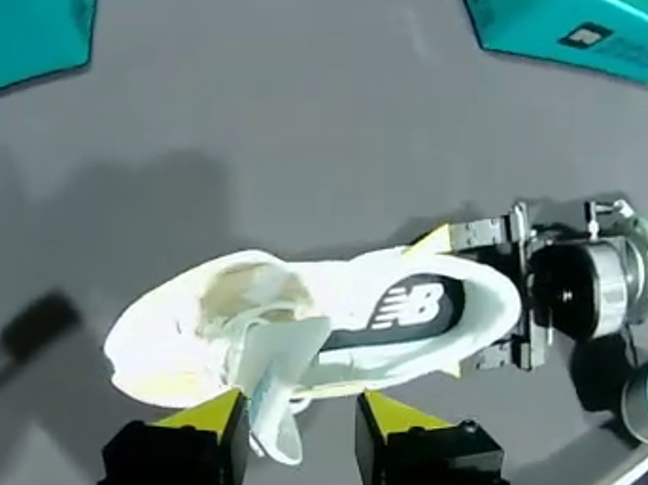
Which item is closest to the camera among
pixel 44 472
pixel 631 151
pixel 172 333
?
pixel 172 333

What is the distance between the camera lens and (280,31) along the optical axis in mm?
332

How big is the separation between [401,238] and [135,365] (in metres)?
0.236

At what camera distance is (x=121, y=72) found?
0.303 meters

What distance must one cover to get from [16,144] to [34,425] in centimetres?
26.0

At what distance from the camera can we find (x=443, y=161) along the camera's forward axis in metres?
0.356

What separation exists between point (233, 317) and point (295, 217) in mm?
108

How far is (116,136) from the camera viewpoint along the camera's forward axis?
0.984ft

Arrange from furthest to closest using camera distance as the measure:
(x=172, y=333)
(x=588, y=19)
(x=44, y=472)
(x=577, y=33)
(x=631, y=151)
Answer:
(x=631, y=151) > (x=577, y=33) > (x=588, y=19) > (x=44, y=472) > (x=172, y=333)

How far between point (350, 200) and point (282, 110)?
0.320ft

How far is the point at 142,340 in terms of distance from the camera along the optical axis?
241 millimetres

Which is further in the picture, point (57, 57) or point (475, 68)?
point (475, 68)

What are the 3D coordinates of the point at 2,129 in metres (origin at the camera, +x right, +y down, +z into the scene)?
(-0.302, -0.108, 0.276)

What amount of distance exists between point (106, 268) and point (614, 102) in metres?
0.630

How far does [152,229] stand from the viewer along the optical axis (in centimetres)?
30.3

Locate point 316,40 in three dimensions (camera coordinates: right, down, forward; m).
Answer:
(-0.007, -0.188, 0.338)

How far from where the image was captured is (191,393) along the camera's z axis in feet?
0.796

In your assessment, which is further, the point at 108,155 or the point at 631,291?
the point at 108,155

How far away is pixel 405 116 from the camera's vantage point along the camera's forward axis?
35.1cm

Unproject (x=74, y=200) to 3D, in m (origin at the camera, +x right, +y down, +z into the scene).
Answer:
(-0.210, -0.036, 0.290)

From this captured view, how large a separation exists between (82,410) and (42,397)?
0.042m

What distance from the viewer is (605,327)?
20.8 cm

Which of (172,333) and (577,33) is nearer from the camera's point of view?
(172,333)
